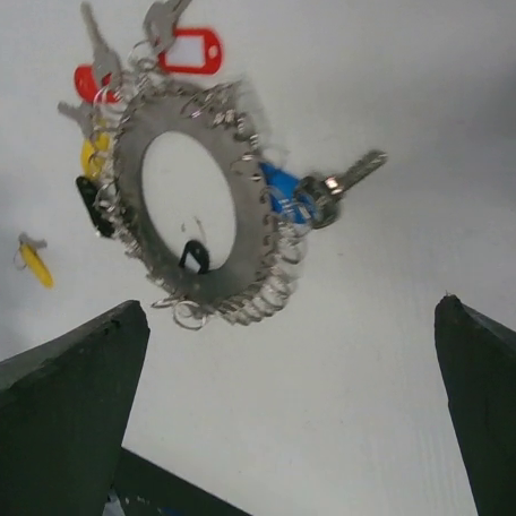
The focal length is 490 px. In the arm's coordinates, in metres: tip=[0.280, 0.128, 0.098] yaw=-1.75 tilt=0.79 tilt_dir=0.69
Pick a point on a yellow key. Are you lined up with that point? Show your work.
Yellow key: at (31, 244)
Spot straight below the gripper: (401, 222)
Offset right in the picture ≈ -0.365 m
Offset up in the picture ≈ -0.108 m
Picture right, in the arm's axes = (cos(yaw), sin(yaw)) = (cos(-1.75), sin(-1.75)) = (-0.178, -0.984)
Picture up, in the arm's axes = (-sin(yaw), cos(yaw)) = (0.984, -0.178)
Move = offset right * picture right + offset up * picture up = -0.365 * (-0.178, -0.984) + (-0.108) * (0.984, -0.178) = (-0.041, 0.378) m
Goal = tip + move = (0.280, 0.128) + (-0.041, 0.378) = (0.239, 0.506) m
Length of the move = sqrt((-0.041)^2 + 0.378^2) = 0.380 m
Lined up (within 0.02 m)? 0.380 >= 0.02, so no
